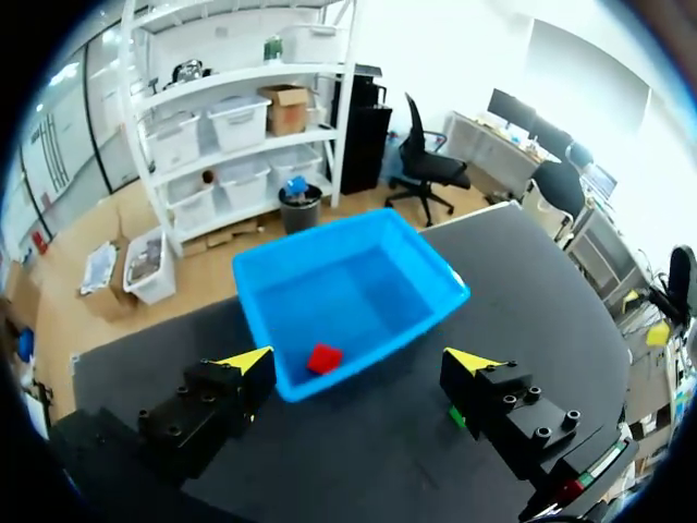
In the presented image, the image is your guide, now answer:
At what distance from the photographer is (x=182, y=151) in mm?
742

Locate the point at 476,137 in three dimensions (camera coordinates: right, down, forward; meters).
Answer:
(1.526, -1.666, 2.345)

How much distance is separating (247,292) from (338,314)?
0.119 m

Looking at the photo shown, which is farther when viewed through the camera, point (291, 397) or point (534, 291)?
point (534, 291)

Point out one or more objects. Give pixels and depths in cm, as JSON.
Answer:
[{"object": "red cube", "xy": [323, 357], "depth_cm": 22.5}]

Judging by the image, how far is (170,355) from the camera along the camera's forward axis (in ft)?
0.667

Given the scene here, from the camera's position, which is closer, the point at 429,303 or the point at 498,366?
the point at 498,366

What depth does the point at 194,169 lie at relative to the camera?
0.831 metres

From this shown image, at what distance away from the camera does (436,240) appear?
16.10 inches

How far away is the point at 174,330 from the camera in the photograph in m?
0.227

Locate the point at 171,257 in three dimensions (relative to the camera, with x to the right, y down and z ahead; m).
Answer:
(-1.134, -0.055, 1.055)

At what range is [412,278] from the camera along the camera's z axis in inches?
12.79

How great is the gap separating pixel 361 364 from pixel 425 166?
1.360 metres

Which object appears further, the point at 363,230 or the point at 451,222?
the point at 451,222

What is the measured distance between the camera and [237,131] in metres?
0.823

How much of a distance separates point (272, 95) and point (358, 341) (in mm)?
1188

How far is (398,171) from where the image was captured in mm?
1813

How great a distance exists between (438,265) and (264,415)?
0.267 m
